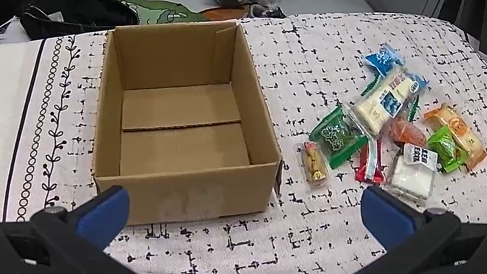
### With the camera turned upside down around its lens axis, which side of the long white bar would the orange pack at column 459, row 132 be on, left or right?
Left

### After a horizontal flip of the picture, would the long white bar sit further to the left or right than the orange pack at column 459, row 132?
Right

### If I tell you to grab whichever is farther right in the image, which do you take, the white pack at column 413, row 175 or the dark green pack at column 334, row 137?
The white pack

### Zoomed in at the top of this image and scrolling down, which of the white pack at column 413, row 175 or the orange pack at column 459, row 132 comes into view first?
The orange pack

